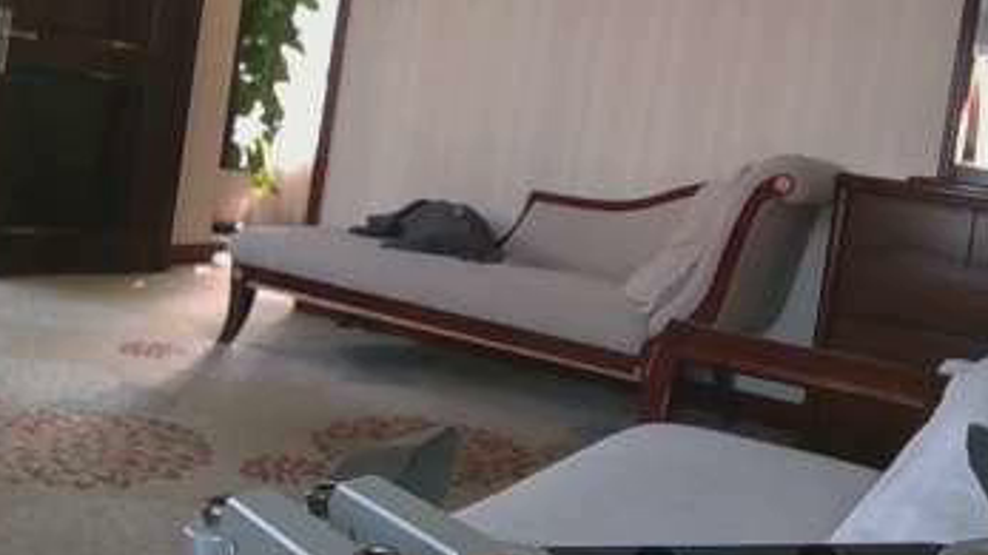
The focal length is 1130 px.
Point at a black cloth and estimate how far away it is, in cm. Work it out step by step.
Location: (431, 226)
Edges: (371, 216), (494, 237)
Size in pixels = sqrt((494 - 371)**2 + (237 - 216)**2) = 125 px
Physical size ~ 46.8 cm
Distance from the camera = focal length * physical size / size in pixels = 1130 * 46.8 / 125 = 423.1 cm
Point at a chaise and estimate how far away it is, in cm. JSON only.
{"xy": [639, 283], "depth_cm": 346.1}
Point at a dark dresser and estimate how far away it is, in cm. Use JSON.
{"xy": [943, 274], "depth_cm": 317.0}
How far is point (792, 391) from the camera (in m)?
3.63
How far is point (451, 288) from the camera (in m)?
3.43
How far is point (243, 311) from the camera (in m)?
3.75
